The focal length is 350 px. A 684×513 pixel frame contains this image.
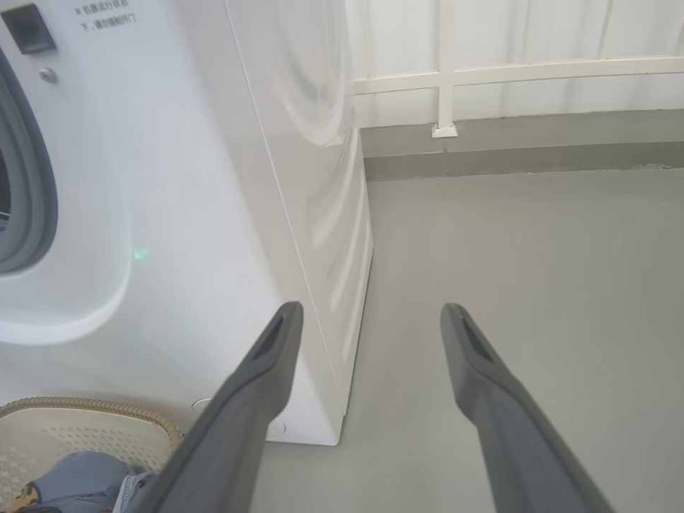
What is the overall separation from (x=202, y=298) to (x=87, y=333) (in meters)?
0.14

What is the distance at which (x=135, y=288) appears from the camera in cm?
26.6

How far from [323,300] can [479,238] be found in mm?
455

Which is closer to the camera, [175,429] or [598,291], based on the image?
[175,429]

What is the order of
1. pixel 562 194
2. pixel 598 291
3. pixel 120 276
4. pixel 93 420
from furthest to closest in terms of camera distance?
pixel 562 194 > pixel 598 291 > pixel 93 420 > pixel 120 276

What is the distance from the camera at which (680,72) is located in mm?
737

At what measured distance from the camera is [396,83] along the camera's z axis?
82.9cm

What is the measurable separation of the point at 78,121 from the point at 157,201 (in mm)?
64

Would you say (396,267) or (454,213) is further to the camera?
(454,213)

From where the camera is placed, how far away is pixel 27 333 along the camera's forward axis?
1.154 feet

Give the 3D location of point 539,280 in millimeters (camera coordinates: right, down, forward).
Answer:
(333, 41, 571)

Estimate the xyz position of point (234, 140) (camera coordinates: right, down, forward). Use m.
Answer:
(-0.059, -0.063, 0.193)

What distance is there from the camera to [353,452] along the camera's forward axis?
409mm

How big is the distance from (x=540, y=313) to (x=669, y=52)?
0.77 m

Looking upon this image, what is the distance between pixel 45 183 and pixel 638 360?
25.47 inches

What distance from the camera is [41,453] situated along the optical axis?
419mm

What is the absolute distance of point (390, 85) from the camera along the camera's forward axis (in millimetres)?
833

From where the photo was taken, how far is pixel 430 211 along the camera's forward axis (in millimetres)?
783

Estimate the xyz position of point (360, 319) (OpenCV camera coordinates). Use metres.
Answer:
(0.028, 0.098, 0.539)

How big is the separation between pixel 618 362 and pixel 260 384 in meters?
0.54

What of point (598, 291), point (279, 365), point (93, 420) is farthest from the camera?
point (598, 291)

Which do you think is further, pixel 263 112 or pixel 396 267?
pixel 396 267

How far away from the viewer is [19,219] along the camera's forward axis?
0.26 meters
